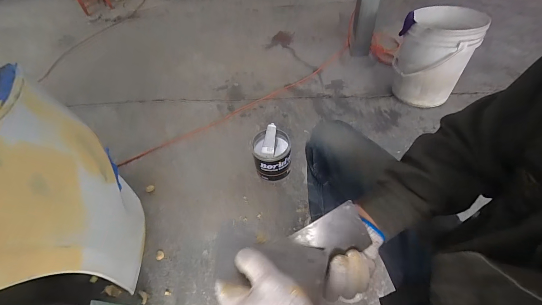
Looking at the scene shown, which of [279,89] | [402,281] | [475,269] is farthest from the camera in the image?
[279,89]

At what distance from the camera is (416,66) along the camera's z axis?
107.8cm

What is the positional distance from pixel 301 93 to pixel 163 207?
0.89 meters

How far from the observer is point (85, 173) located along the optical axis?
49.6cm

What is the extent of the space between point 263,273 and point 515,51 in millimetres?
1782

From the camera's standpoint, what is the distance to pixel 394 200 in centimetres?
35.2

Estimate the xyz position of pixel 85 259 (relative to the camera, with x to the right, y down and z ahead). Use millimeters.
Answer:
(-341, 198, 456)

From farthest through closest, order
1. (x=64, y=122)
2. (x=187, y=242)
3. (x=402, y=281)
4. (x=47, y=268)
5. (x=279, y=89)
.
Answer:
(x=279, y=89), (x=187, y=242), (x=64, y=122), (x=402, y=281), (x=47, y=268)

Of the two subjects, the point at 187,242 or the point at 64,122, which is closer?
the point at 64,122

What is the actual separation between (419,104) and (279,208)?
85.8 centimetres

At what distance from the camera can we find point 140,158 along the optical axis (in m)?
1.14

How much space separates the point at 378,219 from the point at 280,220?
0.57 meters

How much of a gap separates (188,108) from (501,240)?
1321 mm

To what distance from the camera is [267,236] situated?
870 millimetres

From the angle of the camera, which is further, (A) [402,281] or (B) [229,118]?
(B) [229,118]

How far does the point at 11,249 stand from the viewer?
1.082 feet

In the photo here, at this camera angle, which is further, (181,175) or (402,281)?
(181,175)

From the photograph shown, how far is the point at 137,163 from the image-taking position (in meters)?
1.11

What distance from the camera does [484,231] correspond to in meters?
0.31

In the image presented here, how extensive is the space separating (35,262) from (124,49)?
182.0cm

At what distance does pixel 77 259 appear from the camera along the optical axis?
0.44 metres

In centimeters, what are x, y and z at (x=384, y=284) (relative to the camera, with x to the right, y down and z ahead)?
(33.7, 39.1, 73.3)

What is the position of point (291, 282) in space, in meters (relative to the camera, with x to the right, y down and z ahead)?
(0.021, 0.137, 0.261)
